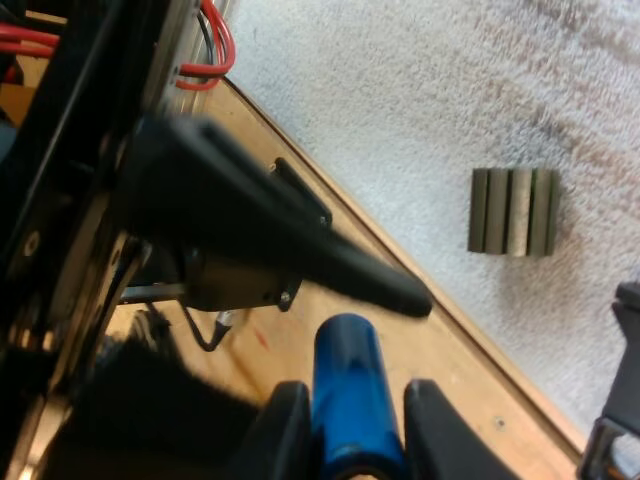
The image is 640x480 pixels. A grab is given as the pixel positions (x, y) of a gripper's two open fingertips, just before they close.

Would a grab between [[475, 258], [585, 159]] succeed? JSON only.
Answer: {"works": true}

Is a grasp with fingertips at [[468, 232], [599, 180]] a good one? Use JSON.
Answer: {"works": true}

